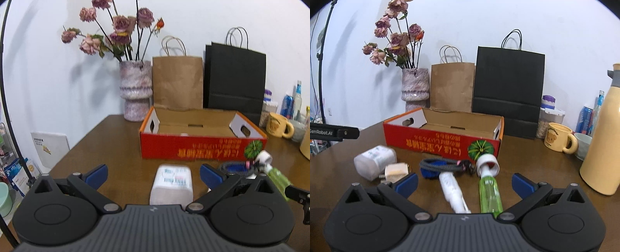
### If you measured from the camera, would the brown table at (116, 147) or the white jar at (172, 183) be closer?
the white jar

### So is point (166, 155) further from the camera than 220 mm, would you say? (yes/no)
yes

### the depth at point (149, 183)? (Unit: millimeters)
roughly 269 mm

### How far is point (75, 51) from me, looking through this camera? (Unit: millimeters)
roughly 586 mm

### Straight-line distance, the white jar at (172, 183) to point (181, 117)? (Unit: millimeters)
roughly 346 mm

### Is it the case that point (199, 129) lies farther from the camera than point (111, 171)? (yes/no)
yes

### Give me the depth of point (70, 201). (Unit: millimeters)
roughly 56 mm

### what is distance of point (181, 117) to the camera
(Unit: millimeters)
roughly 526 mm

